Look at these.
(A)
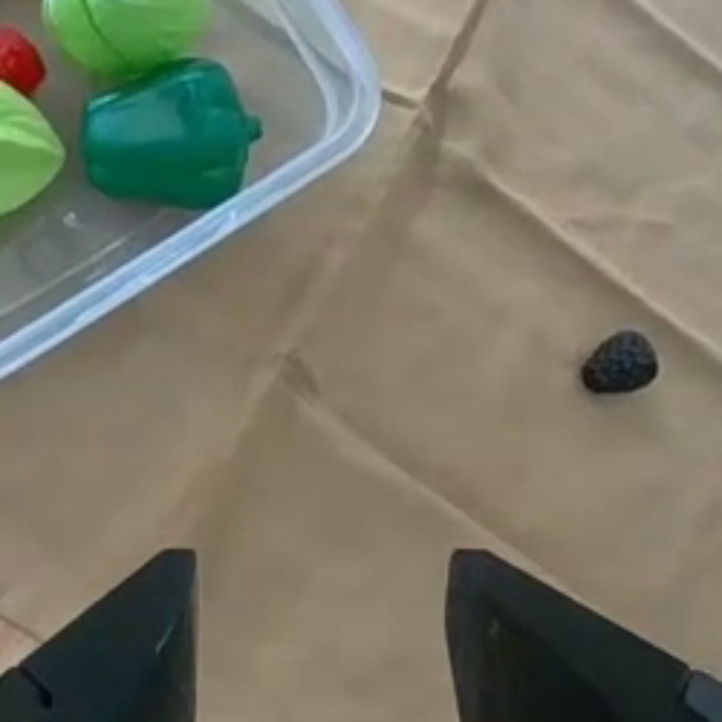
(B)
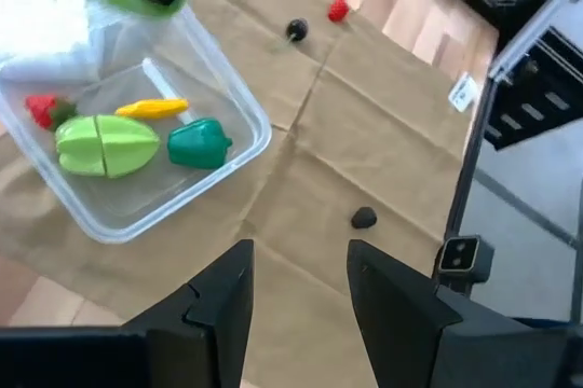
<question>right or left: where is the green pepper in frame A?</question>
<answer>left</answer>
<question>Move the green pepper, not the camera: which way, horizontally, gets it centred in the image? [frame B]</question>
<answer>right</answer>
